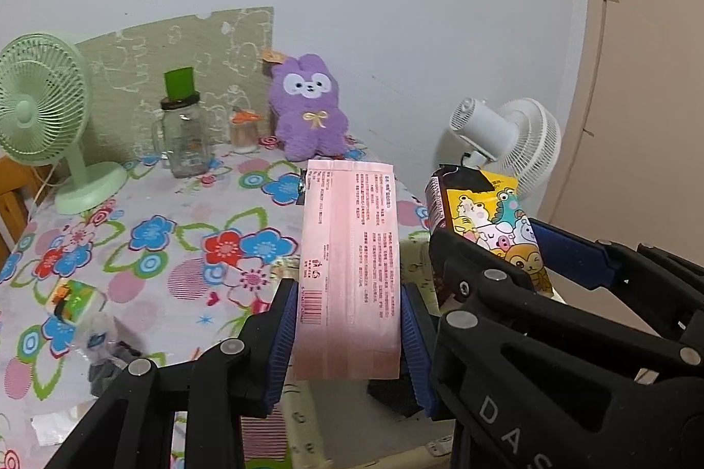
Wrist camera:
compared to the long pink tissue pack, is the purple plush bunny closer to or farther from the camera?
farther
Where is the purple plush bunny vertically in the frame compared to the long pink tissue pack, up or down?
up
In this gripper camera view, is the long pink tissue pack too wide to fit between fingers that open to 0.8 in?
yes
